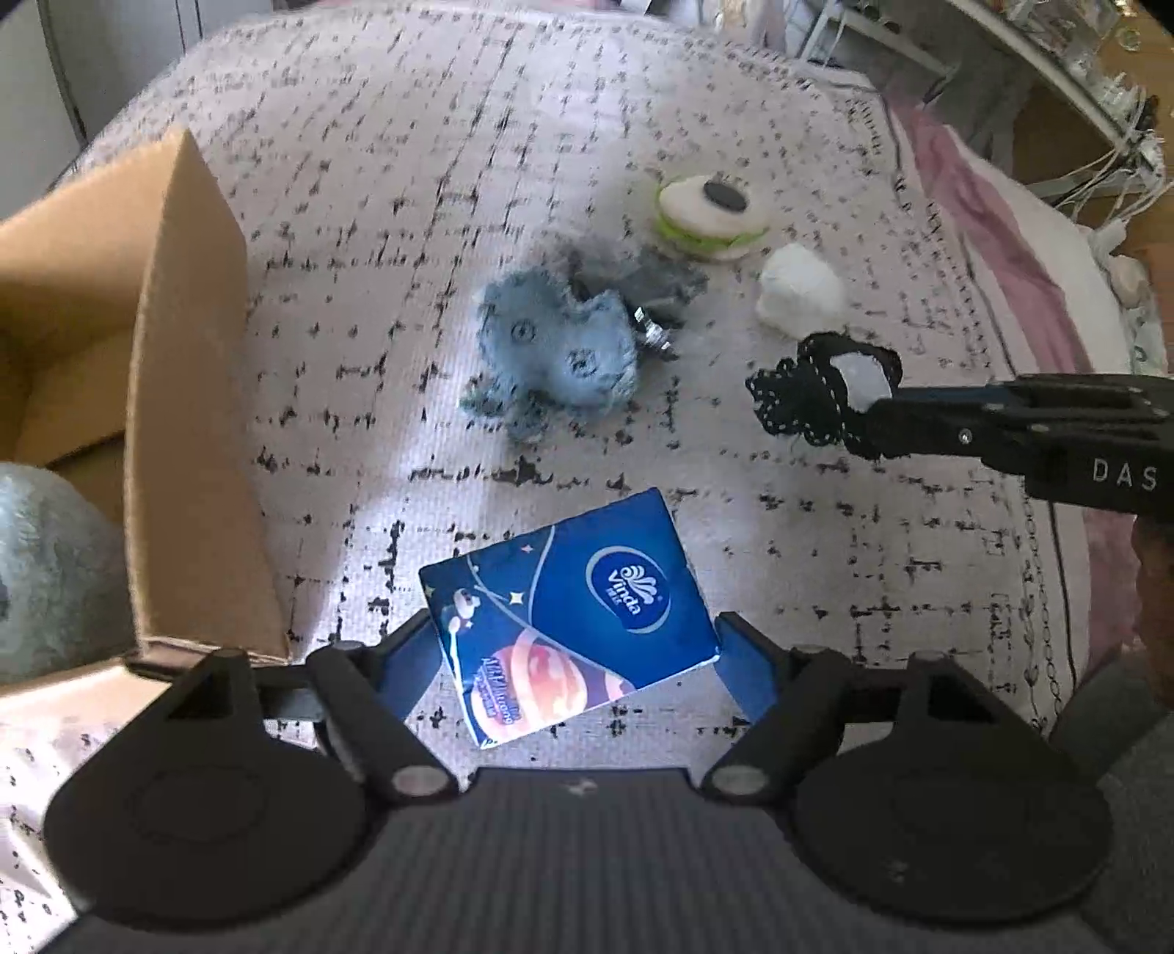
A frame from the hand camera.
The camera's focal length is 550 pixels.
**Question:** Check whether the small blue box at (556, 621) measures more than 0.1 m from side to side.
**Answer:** No.

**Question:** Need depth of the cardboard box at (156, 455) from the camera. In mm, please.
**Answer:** 101 mm.

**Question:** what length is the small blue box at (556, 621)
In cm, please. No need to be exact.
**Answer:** 7 cm.

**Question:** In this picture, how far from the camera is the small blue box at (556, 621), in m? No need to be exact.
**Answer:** 0.13 m.

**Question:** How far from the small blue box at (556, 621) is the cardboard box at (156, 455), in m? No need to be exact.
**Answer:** 0.11 m.

